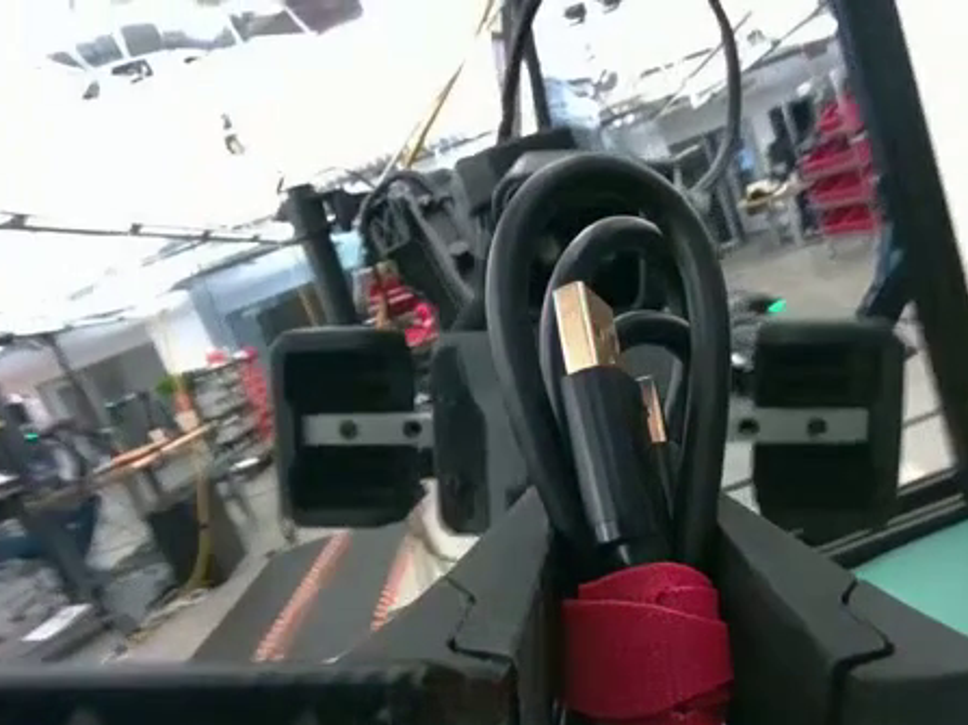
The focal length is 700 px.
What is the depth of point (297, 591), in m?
3.05
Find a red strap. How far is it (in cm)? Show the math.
Location: (650, 674)
Opposite edges: (565, 657), (729, 653)
Apparent size = sqrt((729 - 565)**2 + (657 - 653)**2) = 164 px
Actual size ~ 2.0 cm
Distance = focal length * actual size / apparent size = 700 * 2.0 / 164 = 8.5 cm
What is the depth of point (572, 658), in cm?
8.5
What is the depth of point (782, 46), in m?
4.49
